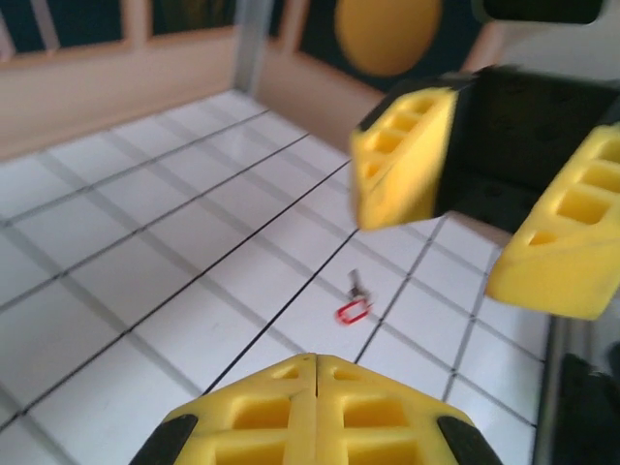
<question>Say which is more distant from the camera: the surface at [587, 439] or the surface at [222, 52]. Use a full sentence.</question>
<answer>Ranking the surface at [587, 439] and the surface at [222, 52] by depth, the farther comes out as the surface at [222, 52].</answer>
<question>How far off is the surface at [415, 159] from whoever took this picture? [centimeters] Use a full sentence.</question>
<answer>The estimated depth of the surface at [415, 159] from the camera is 13.8 cm.</answer>
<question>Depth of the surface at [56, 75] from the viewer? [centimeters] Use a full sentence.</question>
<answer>The camera sees the surface at [56, 75] at a depth of 51.7 cm.</answer>
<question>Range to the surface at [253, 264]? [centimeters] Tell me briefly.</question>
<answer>The surface at [253, 264] sits 48.0 cm from the camera.</answer>
